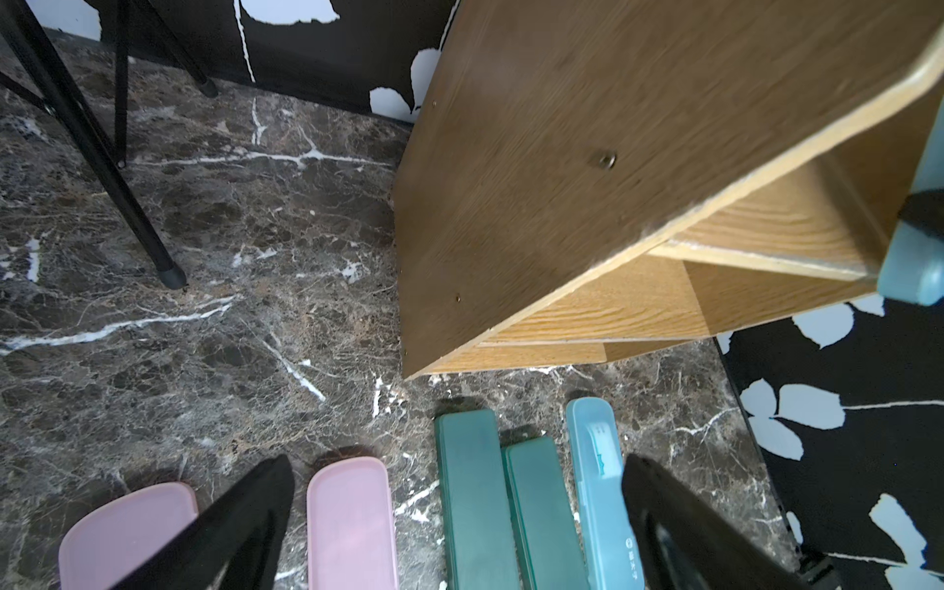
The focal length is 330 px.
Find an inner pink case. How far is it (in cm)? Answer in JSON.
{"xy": [352, 537], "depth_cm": 29.5}
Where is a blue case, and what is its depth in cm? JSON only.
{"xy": [611, 549], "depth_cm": 39.0}
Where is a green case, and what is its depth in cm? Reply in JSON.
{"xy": [542, 517], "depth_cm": 36.5}
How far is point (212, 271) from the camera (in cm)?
34.5
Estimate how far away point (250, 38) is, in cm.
41.9
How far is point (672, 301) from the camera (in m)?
0.37
